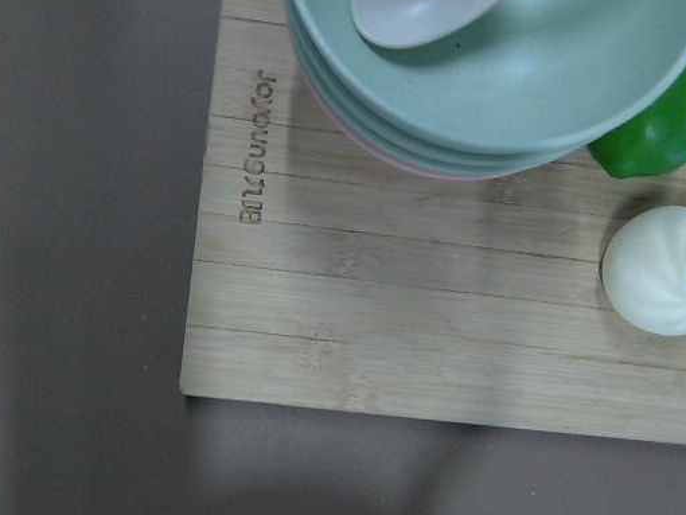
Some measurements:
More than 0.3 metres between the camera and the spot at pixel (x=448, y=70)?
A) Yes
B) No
B)
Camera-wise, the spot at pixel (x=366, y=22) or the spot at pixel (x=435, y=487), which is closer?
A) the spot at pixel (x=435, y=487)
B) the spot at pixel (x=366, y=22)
B)
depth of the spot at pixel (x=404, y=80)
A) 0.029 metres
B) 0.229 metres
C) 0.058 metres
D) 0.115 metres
B)
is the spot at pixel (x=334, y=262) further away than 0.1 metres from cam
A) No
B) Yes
B)
